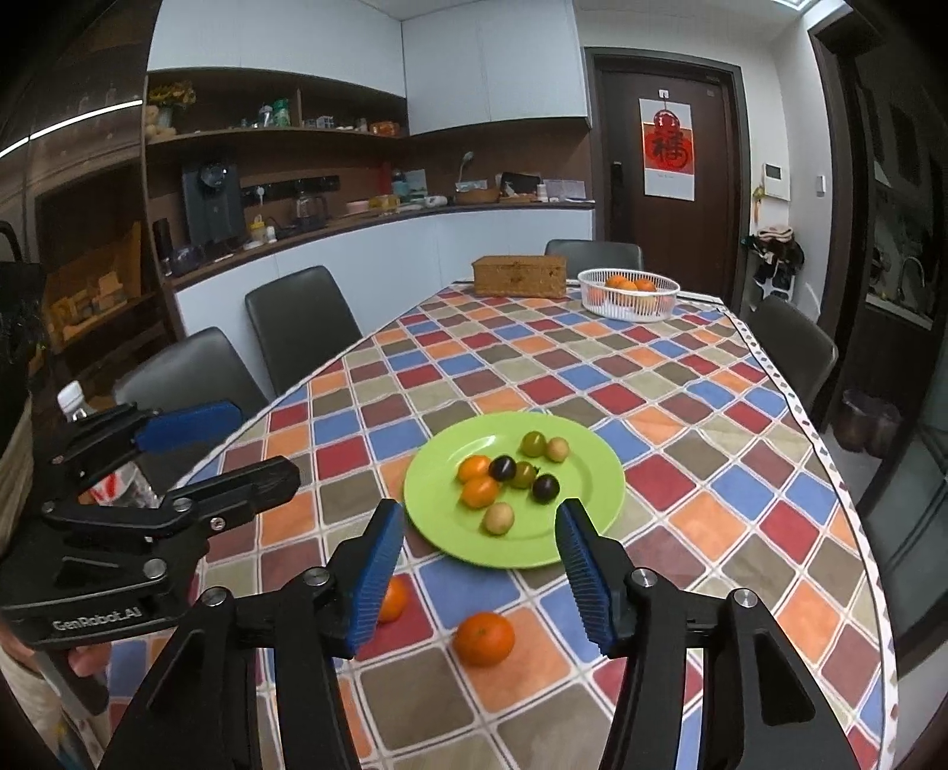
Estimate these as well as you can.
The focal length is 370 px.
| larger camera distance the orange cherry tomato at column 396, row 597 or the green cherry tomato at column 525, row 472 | the green cherry tomato |
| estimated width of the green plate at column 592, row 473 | 0.21 m |
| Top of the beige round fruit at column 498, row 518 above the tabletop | 0.03 m |
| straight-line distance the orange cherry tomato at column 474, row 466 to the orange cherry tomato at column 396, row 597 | 0.15 m |
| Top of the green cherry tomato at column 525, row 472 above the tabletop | 0.03 m |
